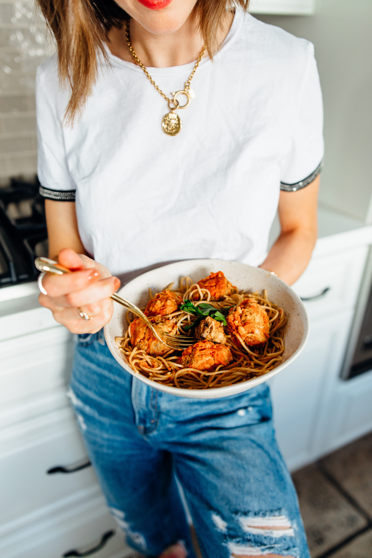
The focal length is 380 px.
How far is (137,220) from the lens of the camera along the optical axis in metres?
0.72

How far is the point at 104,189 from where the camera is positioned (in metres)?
0.70

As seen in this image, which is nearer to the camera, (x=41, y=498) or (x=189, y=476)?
(x=189, y=476)

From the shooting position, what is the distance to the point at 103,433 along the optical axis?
2.69ft

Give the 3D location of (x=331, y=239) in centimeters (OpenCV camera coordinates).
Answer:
(40, -11, 106)

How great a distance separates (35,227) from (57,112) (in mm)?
411

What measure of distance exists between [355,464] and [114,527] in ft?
3.18

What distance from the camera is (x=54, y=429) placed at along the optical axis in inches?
39.0

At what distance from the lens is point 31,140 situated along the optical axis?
4.54 ft

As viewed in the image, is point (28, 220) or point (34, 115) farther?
point (34, 115)

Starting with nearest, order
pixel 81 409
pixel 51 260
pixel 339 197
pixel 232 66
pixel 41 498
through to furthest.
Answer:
pixel 51 260, pixel 232 66, pixel 81 409, pixel 41 498, pixel 339 197

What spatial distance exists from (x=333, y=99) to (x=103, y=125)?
809 mm

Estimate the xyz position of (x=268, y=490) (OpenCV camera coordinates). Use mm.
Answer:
(142, 363, 661)

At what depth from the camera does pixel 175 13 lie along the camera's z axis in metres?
0.58

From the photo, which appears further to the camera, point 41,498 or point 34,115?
point 34,115

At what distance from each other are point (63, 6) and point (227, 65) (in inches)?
11.1

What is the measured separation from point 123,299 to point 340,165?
95 centimetres

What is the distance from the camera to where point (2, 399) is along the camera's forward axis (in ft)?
2.90

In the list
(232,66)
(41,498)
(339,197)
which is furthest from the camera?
(339,197)

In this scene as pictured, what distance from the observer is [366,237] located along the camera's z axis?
1.13 meters

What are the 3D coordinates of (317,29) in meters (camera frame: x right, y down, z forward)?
(0.40, -0.77, 1.18)

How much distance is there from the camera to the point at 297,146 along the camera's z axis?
2.41ft

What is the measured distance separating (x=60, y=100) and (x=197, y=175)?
29 cm
